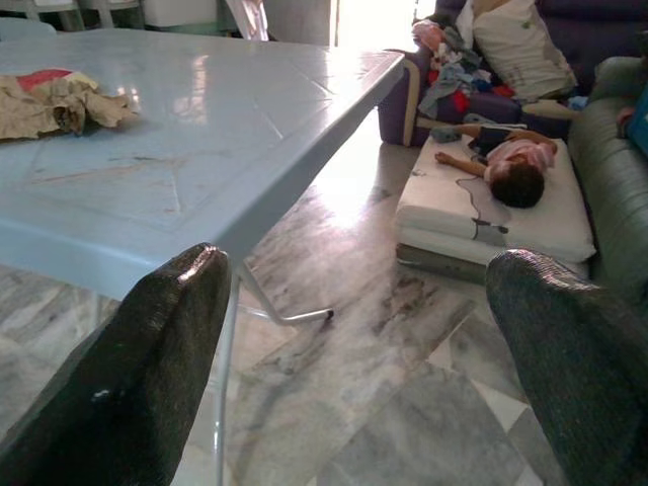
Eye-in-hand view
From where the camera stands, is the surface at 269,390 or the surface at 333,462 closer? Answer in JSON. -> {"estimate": "surface at 333,462"}
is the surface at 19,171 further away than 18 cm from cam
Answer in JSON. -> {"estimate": true}
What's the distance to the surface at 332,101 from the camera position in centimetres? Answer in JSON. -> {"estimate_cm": 52.1}
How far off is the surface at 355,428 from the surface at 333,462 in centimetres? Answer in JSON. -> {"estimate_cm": 9.2}
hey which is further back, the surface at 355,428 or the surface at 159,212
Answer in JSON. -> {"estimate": "surface at 355,428"}
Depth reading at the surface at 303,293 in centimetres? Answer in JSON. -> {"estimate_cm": 130.3}
